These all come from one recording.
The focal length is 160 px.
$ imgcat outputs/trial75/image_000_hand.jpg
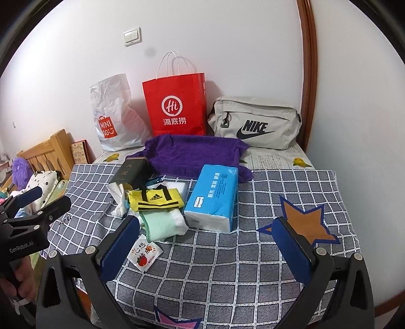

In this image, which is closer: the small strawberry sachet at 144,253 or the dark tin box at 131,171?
The small strawberry sachet
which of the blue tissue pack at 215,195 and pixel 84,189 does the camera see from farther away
Pixel 84,189
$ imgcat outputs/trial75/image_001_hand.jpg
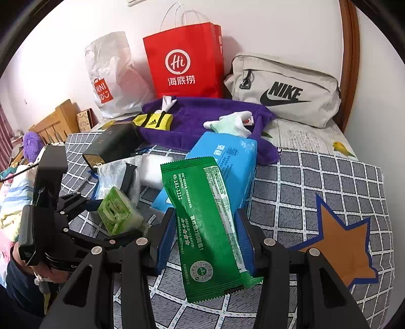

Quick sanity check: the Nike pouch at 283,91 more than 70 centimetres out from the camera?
No
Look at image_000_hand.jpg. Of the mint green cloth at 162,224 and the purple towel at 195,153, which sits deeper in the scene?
The purple towel
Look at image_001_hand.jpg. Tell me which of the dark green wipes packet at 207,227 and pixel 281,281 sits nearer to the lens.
Pixel 281,281
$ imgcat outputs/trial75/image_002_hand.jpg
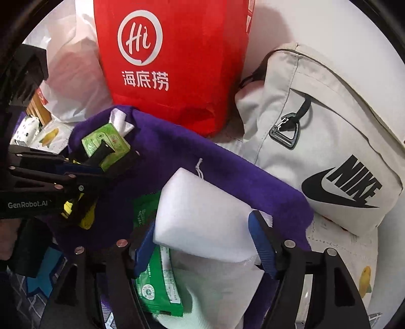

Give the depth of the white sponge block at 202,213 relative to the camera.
Roughly 10.0 centimetres
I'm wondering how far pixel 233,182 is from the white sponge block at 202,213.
Roughly 9.4 centimetres
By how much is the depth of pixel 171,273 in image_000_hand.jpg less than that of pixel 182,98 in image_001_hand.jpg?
22.0 centimetres
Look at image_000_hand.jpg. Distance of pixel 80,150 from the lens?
Roughly 77.8 centimetres
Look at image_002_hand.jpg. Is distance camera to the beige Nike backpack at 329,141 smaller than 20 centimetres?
Yes
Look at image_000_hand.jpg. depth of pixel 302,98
Roughly 59.6 centimetres
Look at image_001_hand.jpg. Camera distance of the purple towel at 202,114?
Roughly 41.5 centimetres
